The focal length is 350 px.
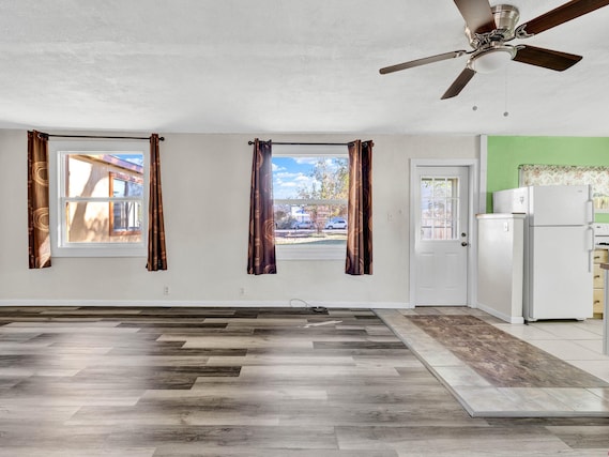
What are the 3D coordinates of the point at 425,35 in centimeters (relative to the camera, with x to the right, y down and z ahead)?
(80, -128, 237)

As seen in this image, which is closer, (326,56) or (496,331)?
(326,56)

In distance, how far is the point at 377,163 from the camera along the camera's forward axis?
4.88 metres

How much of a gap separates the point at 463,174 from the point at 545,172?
1.06 metres

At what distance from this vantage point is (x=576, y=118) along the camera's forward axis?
13.7ft

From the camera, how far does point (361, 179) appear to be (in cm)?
471

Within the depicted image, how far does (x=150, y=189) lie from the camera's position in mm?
4606

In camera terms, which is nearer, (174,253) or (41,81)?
(41,81)

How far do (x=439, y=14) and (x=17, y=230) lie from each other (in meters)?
5.45

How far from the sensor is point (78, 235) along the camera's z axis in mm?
4847

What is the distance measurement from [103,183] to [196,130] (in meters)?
1.59

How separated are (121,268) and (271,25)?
386cm

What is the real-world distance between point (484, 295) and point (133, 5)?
4.90 meters

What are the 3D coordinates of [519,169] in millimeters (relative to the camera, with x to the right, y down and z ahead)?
(2949, -808, 4944)

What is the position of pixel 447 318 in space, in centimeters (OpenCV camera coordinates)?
(176, 111, 439)

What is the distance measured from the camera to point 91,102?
3545mm

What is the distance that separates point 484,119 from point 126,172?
4.67 metres

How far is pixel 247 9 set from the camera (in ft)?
6.78

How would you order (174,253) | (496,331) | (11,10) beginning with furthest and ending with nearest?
(174,253)
(496,331)
(11,10)

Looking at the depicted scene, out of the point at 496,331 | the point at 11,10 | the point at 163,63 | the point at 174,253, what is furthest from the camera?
the point at 174,253

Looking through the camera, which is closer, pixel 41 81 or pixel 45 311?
pixel 41 81

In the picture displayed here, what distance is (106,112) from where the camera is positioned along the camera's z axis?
3.89 metres

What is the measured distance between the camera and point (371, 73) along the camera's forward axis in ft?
9.66
